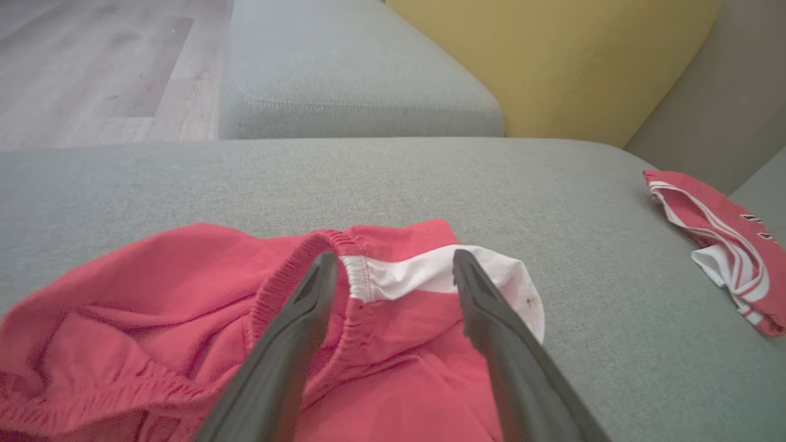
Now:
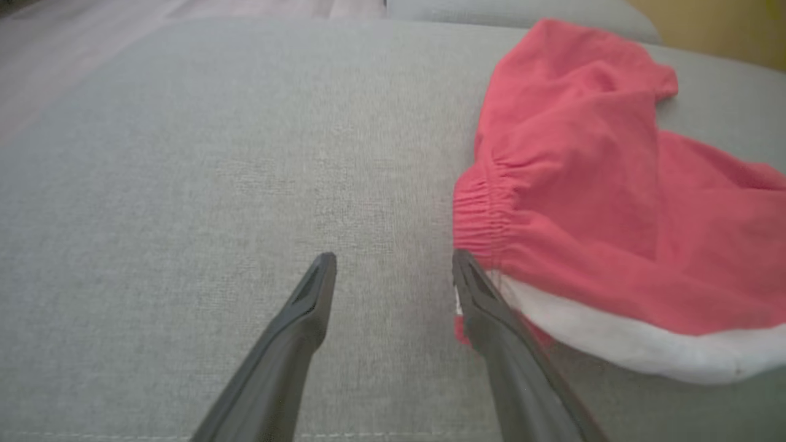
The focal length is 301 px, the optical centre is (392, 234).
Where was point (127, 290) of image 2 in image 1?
out of view
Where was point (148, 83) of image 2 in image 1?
out of view
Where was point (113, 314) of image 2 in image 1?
out of view
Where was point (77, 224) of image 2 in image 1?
out of view
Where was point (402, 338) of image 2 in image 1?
out of view
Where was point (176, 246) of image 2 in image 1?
out of view
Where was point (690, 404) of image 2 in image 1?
out of view
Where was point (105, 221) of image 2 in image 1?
out of view
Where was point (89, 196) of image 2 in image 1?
out of view
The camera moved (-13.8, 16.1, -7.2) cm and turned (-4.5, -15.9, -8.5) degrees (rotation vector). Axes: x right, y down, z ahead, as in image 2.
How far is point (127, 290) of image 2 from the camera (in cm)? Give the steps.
Match in image 1: out of view, so can't triangulate
Depth by eye ≈ 14.8 cm
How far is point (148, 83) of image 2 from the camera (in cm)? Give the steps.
Match in image 1: out of view, so can't triangulate
Depth by eye ≈ 25.2 cm
